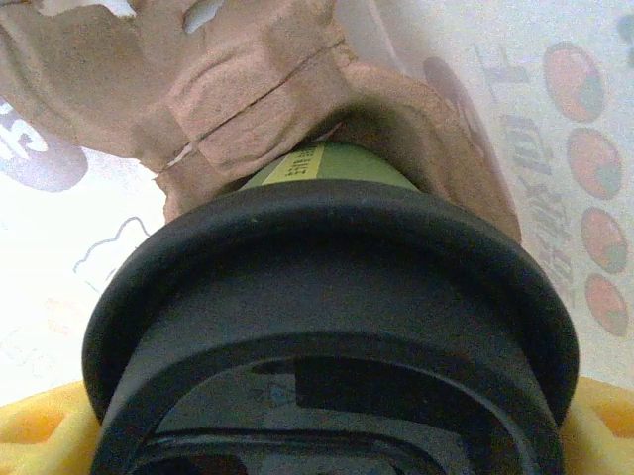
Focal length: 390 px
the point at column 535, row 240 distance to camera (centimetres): 17.3
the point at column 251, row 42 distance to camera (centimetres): 10.4
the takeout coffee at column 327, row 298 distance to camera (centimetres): 5.3
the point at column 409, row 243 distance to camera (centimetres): 6.2
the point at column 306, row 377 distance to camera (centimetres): 5.9
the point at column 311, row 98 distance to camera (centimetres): 11.3
